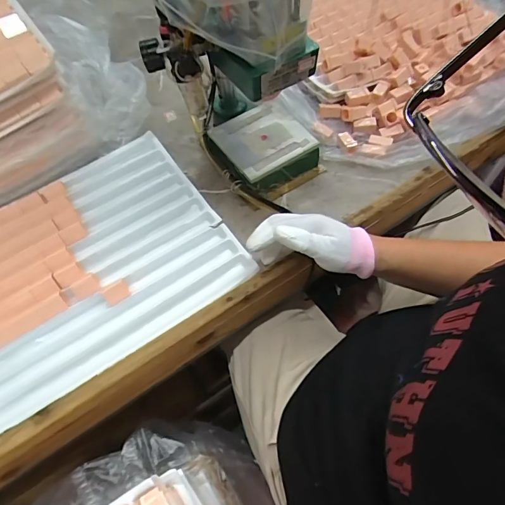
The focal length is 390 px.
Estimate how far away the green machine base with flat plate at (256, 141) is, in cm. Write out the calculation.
Endpoints: (207, 132), (318, 164)
True span ≈ 17.6 cm
Apparent span = √((318 − 207)² + (164 − 132)²) = 116 px
Depth = focal length × true span / apparent span = 390 × 17.6 / 116 = 59.2 cm
